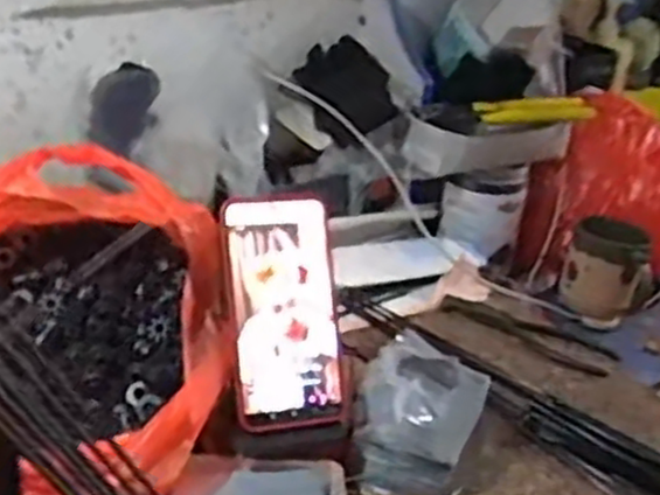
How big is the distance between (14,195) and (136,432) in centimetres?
19.1

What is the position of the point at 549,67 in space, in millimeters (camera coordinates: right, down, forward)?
(273, -225, 1124)

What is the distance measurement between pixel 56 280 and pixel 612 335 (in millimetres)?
582

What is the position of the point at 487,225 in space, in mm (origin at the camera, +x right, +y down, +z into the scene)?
(176, -24, 1009)

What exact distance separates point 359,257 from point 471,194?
14.9 cm

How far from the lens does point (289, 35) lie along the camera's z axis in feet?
3.348

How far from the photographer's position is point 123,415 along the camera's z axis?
0.618 meters

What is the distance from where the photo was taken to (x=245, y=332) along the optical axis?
0.636 meters

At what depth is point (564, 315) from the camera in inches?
38.53

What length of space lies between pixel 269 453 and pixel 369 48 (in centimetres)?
56.8

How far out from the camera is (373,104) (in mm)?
951

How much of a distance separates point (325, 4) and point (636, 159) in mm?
397

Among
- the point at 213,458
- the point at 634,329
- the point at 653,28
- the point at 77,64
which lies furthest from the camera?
the point at 653,28

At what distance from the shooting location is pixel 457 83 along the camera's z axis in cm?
110.1

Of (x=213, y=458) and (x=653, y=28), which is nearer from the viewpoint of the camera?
(x=213, y=458)

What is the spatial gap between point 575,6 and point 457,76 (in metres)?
0.200

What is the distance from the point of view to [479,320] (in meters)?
0.894

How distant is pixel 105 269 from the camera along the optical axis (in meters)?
0.707

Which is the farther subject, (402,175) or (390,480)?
(402,175)

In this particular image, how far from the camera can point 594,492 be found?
0.686 metres

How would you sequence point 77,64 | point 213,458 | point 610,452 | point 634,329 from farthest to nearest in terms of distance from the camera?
point 634,329 → point 77,64 → point 610,452 → point 213,458

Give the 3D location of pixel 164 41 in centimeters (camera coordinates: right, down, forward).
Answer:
(-16.6, -20.7, 92.4)

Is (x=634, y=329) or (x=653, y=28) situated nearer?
(x=634, y=329)
